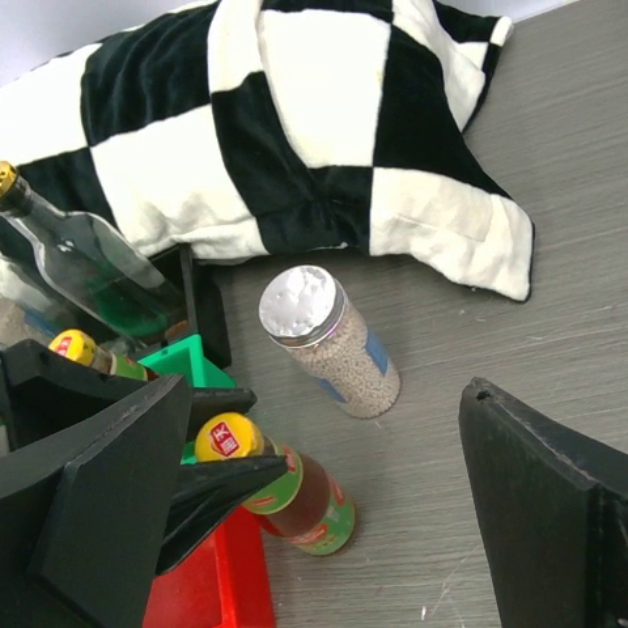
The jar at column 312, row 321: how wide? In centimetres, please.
5.4 cm
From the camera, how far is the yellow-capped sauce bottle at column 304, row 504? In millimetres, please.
331 mm
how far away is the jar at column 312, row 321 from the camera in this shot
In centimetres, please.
36.1 cm
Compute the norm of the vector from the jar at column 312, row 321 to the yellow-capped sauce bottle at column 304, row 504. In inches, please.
4.4 in
